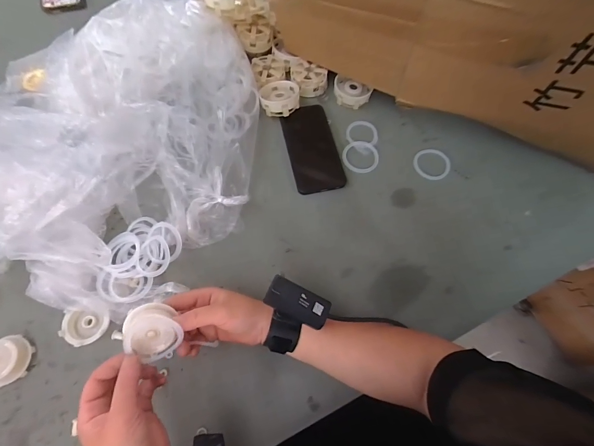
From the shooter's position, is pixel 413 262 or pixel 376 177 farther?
pixel 376 177

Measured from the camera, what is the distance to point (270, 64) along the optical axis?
1.765 ft

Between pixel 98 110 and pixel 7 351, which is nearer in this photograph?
pixel 7 351

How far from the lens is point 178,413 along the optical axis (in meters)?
0.353

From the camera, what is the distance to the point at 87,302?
1.217 feet

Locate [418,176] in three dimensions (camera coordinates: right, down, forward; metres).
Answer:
(0.192, -0.074, 0.477)

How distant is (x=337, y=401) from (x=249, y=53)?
591mm

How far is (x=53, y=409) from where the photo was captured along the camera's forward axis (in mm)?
348

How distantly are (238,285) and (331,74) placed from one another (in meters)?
0.393

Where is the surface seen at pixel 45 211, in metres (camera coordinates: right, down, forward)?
(-0.259, -0.011, 0.309)

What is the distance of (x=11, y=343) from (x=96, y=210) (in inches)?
7.11

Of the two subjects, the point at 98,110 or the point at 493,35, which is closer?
the point at 493,35

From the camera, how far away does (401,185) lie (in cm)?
47.2

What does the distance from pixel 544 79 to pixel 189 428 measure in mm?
576

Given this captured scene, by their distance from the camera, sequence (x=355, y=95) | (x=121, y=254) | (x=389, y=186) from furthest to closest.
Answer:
1. (x=355, y=95)
2. (x=389, y=186)
3. (x=121, y=254)

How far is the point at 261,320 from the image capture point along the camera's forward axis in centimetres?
34.0

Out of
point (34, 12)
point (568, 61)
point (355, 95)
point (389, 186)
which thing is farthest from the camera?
point (34, 12)

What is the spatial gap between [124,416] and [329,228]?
0.310 metres

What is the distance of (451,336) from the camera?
358 millimetres

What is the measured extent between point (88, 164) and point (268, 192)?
0.233 m

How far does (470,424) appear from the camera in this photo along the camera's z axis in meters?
0.252

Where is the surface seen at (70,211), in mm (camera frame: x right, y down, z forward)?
(-278, -14, 370)

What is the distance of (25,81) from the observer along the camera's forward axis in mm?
437
